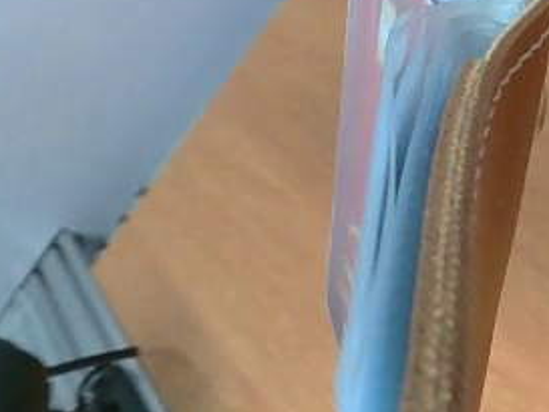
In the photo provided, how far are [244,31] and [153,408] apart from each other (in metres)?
0.37

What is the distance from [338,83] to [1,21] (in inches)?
11.31

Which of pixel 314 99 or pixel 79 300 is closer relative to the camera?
pixel 314 99

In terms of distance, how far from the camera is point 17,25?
2.230 feet

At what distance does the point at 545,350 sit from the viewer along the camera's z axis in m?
0.34

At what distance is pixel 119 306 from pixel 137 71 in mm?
218

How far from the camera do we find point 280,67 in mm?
629

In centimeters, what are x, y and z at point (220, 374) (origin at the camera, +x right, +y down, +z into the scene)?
(-3.4, 10.7, 50.3)

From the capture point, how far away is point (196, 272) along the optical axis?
579 mm

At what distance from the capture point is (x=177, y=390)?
1.733 feet

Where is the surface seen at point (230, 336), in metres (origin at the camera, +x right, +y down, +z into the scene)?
(-0.028, 0.085, 0.516)

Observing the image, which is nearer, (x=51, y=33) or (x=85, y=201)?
(x=51, y=33)

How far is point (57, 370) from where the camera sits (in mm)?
582

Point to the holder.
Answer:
(447, 272)

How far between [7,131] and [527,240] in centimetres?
48.5

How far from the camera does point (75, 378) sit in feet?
2.03

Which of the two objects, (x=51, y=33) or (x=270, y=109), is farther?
(x=51, y=33)

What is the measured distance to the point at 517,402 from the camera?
338 millimetres
